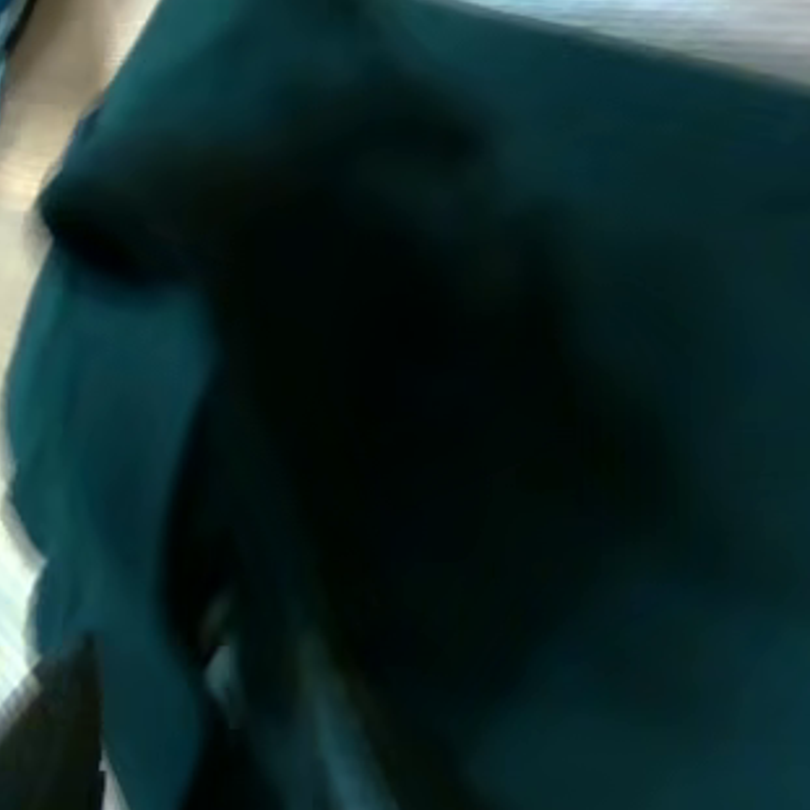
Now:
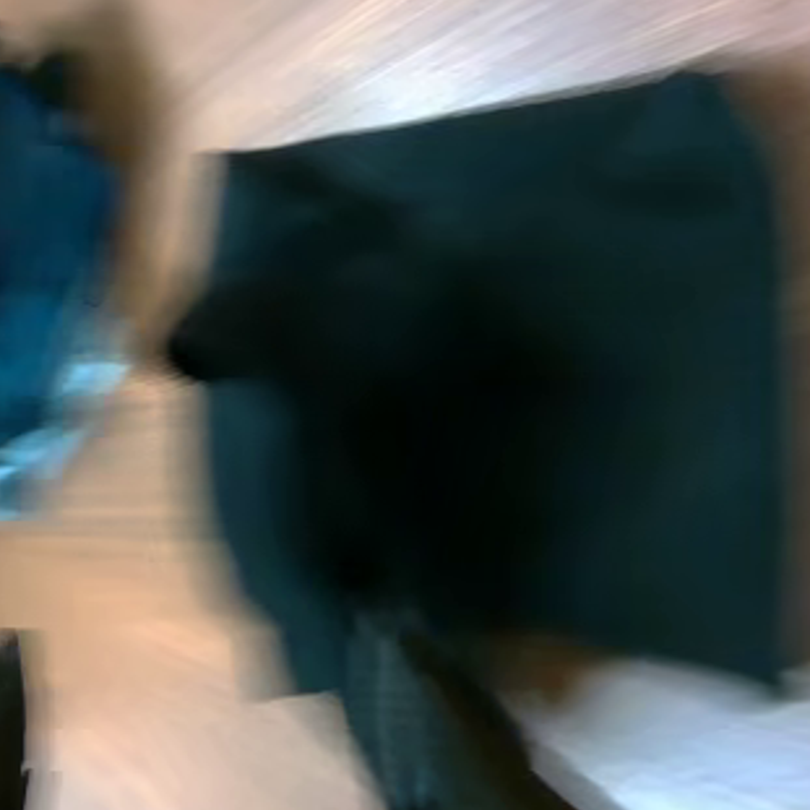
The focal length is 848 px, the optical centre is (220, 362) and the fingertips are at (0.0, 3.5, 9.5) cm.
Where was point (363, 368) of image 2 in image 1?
[334, 338]
